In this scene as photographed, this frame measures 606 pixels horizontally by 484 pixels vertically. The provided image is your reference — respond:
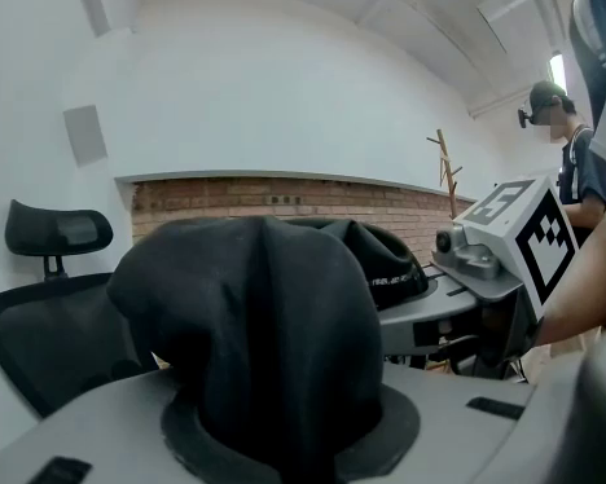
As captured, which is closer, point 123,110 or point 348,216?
point 123,110

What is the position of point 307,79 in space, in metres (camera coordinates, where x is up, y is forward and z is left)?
(0.883, 0.892, -0.042)

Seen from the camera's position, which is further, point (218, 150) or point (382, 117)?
point (382, 117)

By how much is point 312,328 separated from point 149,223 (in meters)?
1.024

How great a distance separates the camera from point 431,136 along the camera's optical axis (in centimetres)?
138.7

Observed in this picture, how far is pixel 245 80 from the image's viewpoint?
758 millimetres

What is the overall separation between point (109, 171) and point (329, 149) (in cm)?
104.9

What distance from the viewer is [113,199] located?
0.609m

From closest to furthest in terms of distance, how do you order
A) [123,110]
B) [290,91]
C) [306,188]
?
[123,110] → [290,91] → [306,188]

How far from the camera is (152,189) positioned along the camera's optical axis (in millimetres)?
778

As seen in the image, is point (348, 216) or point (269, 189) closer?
point (269, 189)

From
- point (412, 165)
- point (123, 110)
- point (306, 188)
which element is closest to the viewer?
point (123, 110)

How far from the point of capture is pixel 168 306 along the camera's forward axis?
0.202 ft

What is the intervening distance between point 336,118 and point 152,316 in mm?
1195

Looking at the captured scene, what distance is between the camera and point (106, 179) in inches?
22.12

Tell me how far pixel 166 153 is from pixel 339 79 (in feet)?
3.418

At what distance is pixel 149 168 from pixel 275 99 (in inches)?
26.25

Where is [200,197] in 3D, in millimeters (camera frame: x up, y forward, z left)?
(227, 880, 507)

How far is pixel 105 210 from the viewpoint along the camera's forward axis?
0.565 meters

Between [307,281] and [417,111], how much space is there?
6.067 feet

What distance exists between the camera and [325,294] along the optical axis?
7.2 cm

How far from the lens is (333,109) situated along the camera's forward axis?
974mm

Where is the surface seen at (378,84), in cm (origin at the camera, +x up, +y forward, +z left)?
(107.7, 110.9, -53.9)
